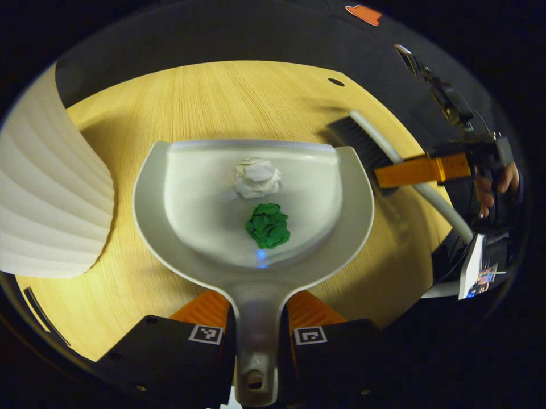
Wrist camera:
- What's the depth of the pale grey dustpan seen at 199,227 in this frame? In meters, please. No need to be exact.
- approx. 0.15 m
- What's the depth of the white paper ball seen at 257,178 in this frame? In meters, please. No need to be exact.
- approx. 0.16 m
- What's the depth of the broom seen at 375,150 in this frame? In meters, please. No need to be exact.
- approx. 0.22 m
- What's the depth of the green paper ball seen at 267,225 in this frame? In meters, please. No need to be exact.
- approx. 0.16 m
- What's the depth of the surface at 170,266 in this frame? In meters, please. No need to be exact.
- approx. 0.10 m
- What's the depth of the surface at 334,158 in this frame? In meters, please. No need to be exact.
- approx. 0.19 m
